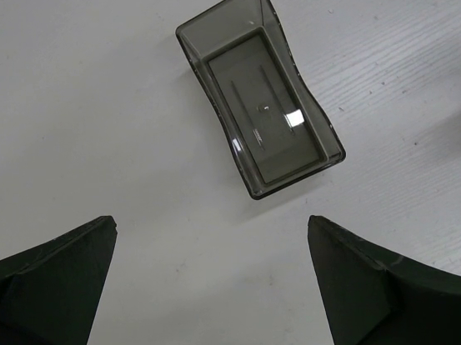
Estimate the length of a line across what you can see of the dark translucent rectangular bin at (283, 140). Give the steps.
Actual size: about 16.9 cm
Edge pixels: (214, 6), (300, 178)
Size in the image = sqrt((300 - 214)^2 + (178 - 6)^2) = 192 px
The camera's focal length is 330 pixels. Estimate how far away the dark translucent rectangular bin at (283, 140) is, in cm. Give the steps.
Distance = focal length * actual size / size in the image = 330 * 16.9 / 192 = 29.0 cm
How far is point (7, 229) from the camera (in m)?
0.379
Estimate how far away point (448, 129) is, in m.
0.289
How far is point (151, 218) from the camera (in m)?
0.344
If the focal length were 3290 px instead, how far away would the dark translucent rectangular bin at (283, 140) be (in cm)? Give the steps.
Distance = focal length * actual size / size in the image = 3290 * 16.9 / 192 = 289.6 cm
